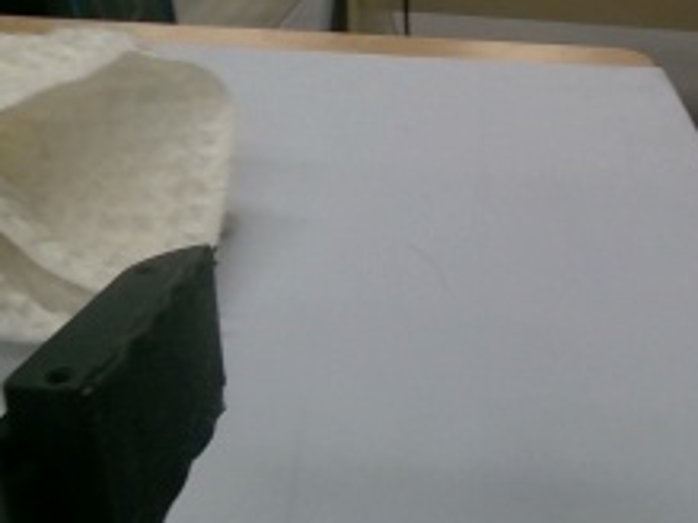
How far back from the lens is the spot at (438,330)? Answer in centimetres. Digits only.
21.7
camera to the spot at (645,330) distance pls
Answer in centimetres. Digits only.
21.2
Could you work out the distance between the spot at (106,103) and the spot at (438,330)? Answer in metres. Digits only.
0.139
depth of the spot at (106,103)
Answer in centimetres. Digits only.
24.8
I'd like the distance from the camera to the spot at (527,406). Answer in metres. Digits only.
0.190
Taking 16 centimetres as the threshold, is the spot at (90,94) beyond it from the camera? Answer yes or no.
yes
